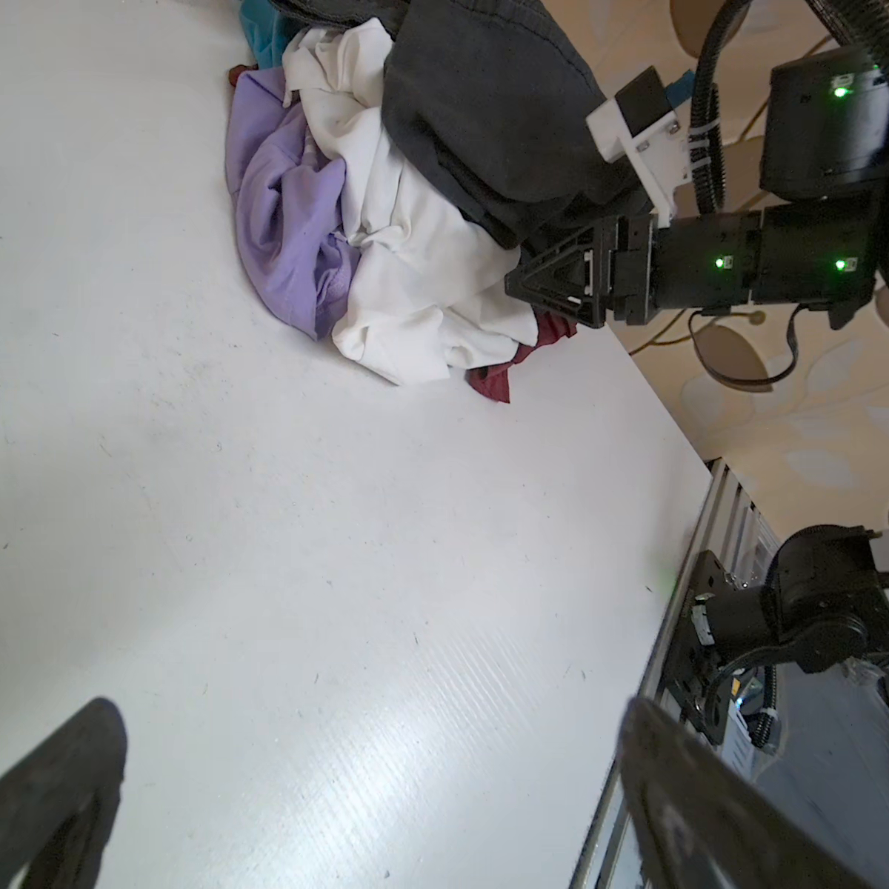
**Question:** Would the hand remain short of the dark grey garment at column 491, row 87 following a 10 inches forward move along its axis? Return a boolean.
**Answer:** True

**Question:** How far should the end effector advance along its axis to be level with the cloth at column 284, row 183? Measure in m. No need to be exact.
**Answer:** Approximately 0.34 metres

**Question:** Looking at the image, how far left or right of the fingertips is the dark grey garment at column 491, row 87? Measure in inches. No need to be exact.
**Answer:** Right: 4 inches

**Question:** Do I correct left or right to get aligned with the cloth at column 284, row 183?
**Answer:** Left

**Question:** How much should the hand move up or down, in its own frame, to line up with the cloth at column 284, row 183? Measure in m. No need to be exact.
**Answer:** Up: 0.08 metres

